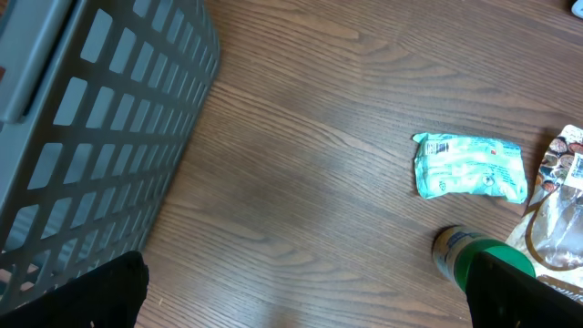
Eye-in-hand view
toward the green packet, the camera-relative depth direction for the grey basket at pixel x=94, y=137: farther
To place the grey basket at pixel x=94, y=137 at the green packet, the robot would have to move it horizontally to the right in the image.
